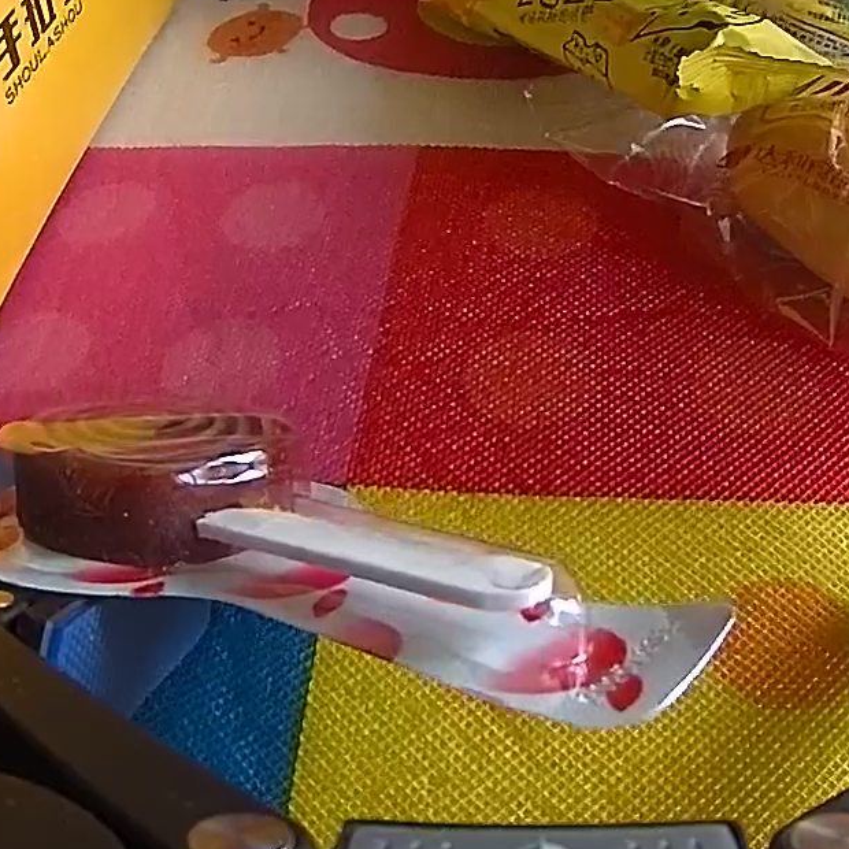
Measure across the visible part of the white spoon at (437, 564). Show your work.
Actual size ≈ 4.3 cm
Endpoints: (220, 510), (562, 595)
Size in the image = sqrt((562 - 220)^2 + (595 - 510)^2) = 352 px
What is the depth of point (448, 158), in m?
0.23
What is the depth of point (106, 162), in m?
0.23
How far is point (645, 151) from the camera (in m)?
0.21
